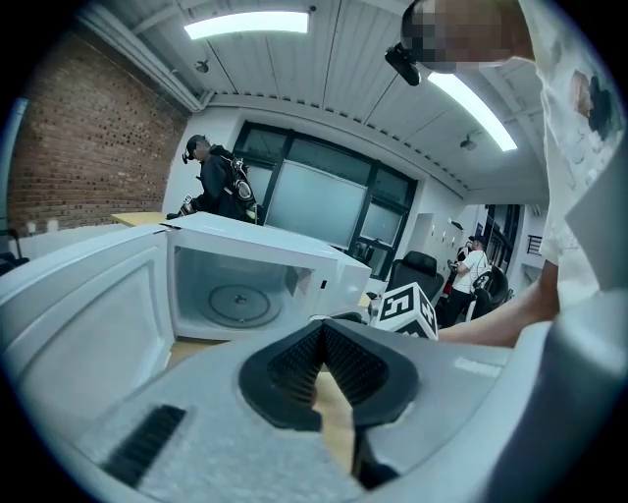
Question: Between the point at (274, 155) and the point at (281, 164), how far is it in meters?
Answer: 0.25 m.

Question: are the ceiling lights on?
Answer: yes, they're lit

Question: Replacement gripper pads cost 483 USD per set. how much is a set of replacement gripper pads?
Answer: 483 USD per set

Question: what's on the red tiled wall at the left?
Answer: That wall is bare brick rather than tile, and nothing much is clearly hung on it.

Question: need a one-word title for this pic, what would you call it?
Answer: Workspace

